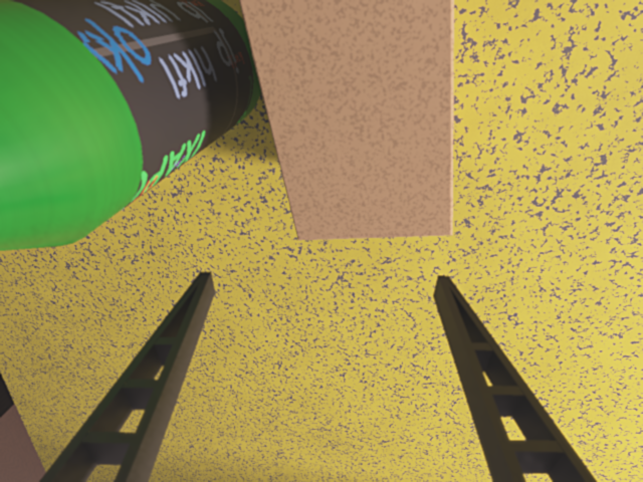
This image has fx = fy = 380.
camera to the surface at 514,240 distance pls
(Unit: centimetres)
The surface at 514,240 lies at roughly 22.3 centimetres from the camera.
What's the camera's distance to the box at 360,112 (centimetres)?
Along the camera's viewing axis, the box at 360,112 is 12.7 centimetres out.
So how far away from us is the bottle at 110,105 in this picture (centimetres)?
In camera coordinates, the bottle at 110,105 has a depth of 10.2 centimetres.
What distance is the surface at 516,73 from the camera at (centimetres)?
The z-distance from the camera to the surface at 516,73 is 17.7 centimetres.
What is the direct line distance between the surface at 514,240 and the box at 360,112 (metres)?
Measured in 3D, the distance from the surface at 514,240 to the box at 360,112 is 0.146 metres.
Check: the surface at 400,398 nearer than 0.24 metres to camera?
No.
